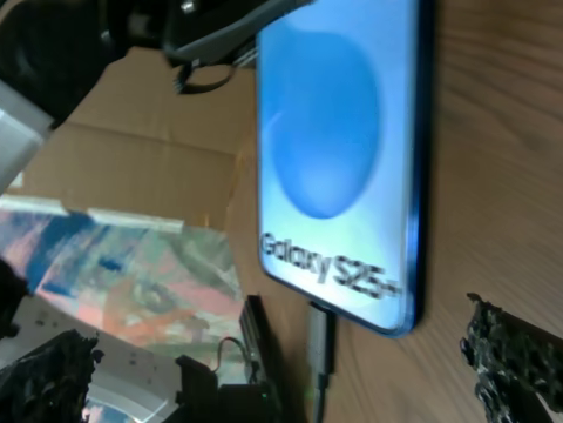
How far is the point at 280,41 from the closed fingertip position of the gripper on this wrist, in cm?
9.7

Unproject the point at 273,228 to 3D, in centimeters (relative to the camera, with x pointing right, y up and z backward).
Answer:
(-0.3, -0.6, -14.2)

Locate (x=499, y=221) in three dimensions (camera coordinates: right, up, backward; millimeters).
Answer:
(146, -7, -263)

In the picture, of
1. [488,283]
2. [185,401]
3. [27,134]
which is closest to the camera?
[27,134]

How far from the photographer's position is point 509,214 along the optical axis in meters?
0.256

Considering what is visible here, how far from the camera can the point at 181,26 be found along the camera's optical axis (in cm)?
14.9

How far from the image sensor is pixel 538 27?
0.841 feet

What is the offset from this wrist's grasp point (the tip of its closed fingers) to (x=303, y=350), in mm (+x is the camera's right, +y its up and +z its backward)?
(32, -144, -396)

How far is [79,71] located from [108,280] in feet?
2.955

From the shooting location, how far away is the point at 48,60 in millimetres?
209

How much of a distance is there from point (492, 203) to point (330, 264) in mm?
201

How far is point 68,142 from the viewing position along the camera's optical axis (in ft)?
2.676

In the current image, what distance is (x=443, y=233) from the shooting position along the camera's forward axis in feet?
1.001

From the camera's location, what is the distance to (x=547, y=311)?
226 mm

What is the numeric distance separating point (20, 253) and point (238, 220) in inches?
21.71

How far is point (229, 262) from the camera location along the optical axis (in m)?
1.083

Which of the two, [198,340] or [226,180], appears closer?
[226,180]

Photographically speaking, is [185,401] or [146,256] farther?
[146,256]

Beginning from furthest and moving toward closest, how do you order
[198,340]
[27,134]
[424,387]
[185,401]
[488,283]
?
[198,340]
[185,401]
[424,387]
[488,283]
[27,134]

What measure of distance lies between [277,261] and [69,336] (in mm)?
74

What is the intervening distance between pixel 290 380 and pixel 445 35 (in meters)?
0.436

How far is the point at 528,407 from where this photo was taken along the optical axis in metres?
0.082

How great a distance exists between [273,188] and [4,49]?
0.185 meters

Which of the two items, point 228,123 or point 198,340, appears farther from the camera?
point 198,340

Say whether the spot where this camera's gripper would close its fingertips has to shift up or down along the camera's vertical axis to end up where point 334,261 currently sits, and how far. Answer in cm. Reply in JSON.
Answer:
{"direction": "up", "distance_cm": 1.9}

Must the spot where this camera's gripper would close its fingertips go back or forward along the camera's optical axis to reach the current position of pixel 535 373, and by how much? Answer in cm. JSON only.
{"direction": "back", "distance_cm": 2.4}

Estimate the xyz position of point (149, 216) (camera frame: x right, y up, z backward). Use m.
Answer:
(-0.333, -0.013, -0.944)
